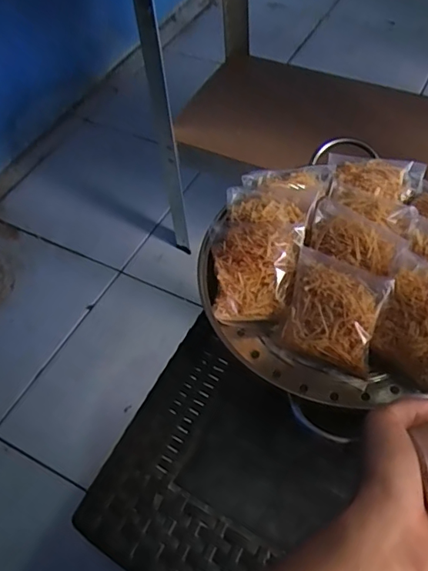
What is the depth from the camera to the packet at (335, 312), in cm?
45.3
